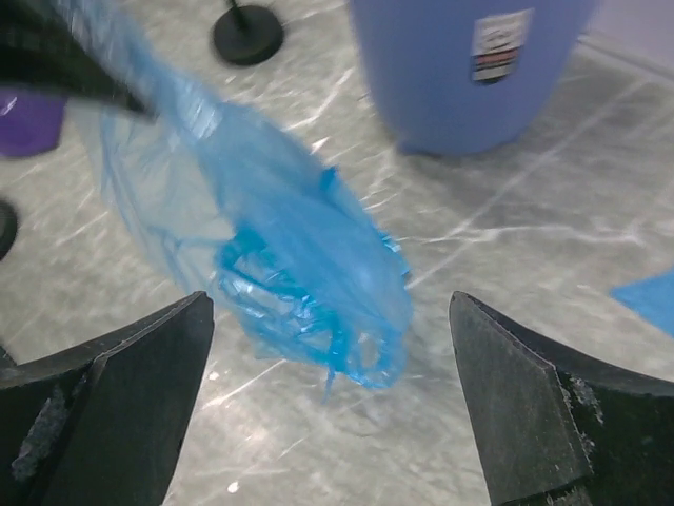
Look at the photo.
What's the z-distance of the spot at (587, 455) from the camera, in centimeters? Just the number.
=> 6.5
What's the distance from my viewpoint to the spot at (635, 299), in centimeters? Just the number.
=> 40.2
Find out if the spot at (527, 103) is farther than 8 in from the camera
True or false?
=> true
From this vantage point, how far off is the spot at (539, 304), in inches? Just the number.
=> 16.3
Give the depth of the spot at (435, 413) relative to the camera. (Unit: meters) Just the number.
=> 0.390
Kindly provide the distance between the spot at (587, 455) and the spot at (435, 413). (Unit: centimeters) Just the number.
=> 35.0
